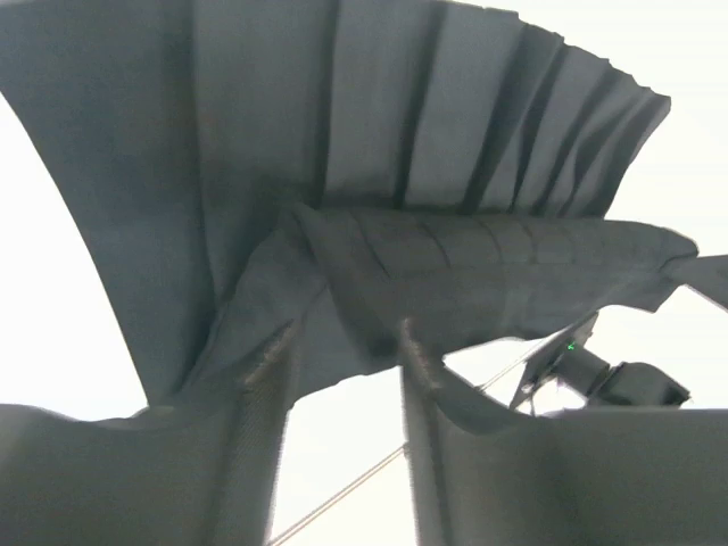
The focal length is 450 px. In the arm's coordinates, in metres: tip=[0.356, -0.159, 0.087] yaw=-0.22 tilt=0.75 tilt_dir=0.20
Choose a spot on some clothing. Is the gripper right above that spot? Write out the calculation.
Clothing: pixel (398, 171)
Spot straight below the gripper: (235, 236)
Gap right in the image ~ 0.101 m
Gap up in the image ~ 0.006 m
Image right, in the arm's axes = (cos(yaw), sin(yaw)) = (cos(-0.22), sin(-0.22)) = (0.976, -0.218)
Image up, in the arm's axes = (-sin(yaw), cos(yaw)) = (0.218, 0.976)
Move = gap right * image right + gap up * image up = 0.101 * (0.976, -0.218) + 0.006 * (0.218, 0.976) = (0.100, -0.016) m
New position = tip + move = (0.356, -0.159) + (0.100, -0.016) = (0.456, -0.175) m
Distance to move = sqrt(0.100**2 + (-0.016)**2) = 0.101 m
Lined up (within 0.02 m)? 0.101 >= 0.02, so no
